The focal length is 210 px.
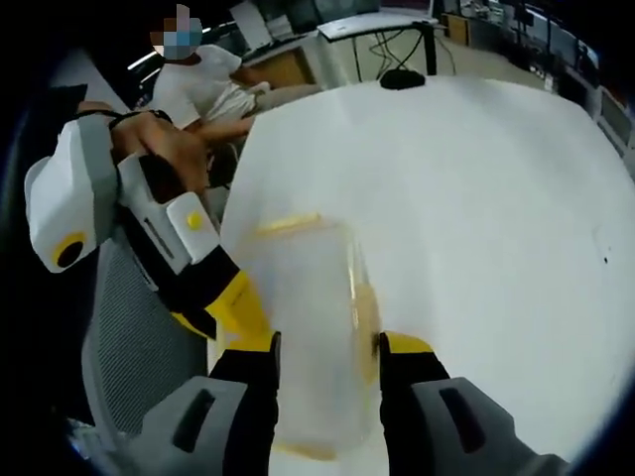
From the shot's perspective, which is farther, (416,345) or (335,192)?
(335,192)

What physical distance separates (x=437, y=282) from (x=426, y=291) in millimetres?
14

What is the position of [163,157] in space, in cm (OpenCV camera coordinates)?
(-8.9, -4.7, 8.3)

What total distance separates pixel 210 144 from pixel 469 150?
70.5cm

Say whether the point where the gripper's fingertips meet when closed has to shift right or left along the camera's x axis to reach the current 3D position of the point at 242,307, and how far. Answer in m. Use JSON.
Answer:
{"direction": "left", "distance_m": 0.054}

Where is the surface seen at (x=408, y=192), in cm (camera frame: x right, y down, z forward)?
(9.4, -5.5, 22.0)

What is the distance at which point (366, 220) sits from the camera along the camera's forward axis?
0.221m

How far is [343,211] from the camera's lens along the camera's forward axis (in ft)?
0.773

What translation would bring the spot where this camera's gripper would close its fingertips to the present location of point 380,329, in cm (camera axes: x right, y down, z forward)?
(3.8, 2.3, 4.3)

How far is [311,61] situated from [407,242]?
199.7 centimetres

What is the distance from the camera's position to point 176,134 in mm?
99

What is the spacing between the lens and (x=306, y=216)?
24.8 centimetres

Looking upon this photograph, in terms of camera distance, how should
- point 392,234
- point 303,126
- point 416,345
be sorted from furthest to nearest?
point 303,126 → point 392,234 → point 416,345

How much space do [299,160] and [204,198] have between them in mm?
219

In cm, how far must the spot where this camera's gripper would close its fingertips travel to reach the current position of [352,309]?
6.2

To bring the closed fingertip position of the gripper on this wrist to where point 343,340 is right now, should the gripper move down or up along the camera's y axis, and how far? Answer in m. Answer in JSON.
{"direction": "down", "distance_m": 0.035}

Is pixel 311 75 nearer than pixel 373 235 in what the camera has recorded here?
No

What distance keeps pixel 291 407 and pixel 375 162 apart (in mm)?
300

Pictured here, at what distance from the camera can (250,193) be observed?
302 mm

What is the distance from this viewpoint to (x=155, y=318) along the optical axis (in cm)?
19.1

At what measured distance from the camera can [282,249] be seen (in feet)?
0.787

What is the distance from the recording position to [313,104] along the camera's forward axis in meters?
0.378

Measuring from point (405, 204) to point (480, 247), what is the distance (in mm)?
95

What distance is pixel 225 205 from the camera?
31.2 centimetres

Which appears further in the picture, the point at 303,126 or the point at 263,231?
the point at 303,126

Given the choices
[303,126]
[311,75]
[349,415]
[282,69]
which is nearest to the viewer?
[349,415]

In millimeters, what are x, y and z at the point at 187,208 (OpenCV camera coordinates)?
(-64, -15, 81)
